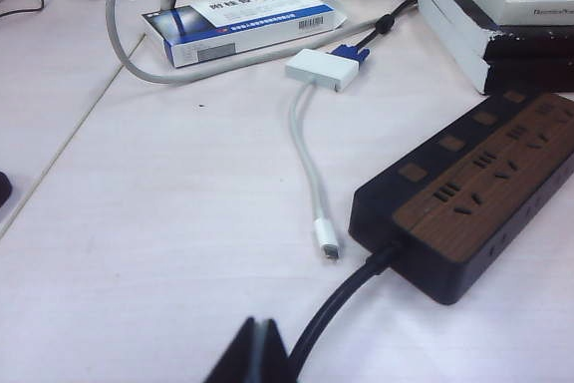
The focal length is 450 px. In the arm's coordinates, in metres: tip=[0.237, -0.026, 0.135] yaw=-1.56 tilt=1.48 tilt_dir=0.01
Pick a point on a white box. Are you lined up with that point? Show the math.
White box: pixel (223, 26)
Going straight down, the gripper lands: below the image
Offset right in the image: about -0.079 m
Offset up in the image: about 0.390 m
Image right, in the arm's axes = (cos(yaw), sin(yaw)) = (cos(-1.56), sin(-1.56)) = (0.011, -1.000)
Image up, in the arm's axes = (-sin(yaw), cos(yaw)) = (1.000, 0.011)
Move = offset right * image right + offset up * image up = -0.079 * (0.011, -1.000) + 0.390 * (1.000, 0.011) = (0.389, 0.083) m
Goal = tip + move = (0.237, -0.026) + (0.389, 0.083) = (0.626, 0.057) m
Length of the move = sqrt(0.389^2 + 0.083^2) = 0.398 m
Lined up (within 0.02 m)? 0.398 >= 0.02, so no
